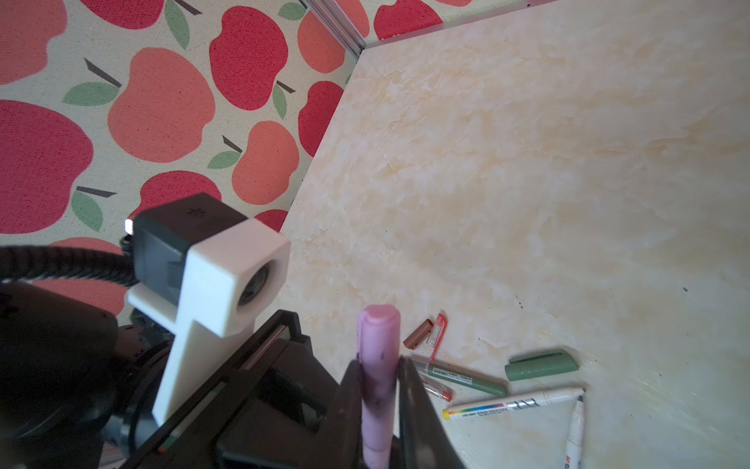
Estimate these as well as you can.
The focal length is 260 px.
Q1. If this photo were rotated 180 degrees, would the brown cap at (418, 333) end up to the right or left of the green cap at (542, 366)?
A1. right

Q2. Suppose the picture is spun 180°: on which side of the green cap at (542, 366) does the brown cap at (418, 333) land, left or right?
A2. right

